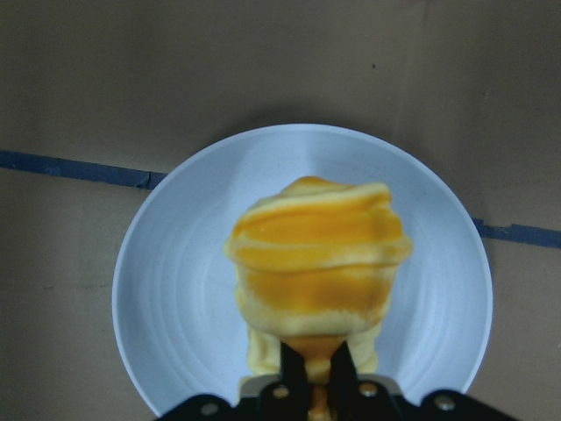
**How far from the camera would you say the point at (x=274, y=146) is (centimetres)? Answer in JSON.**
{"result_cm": 20.4}

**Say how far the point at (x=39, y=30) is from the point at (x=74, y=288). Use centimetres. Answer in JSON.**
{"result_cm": 14.4}

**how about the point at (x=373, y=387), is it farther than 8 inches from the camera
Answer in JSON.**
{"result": false}

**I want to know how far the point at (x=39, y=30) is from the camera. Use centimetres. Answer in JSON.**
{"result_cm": 21.1}

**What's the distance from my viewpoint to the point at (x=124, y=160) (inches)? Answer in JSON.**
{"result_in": 8.8}

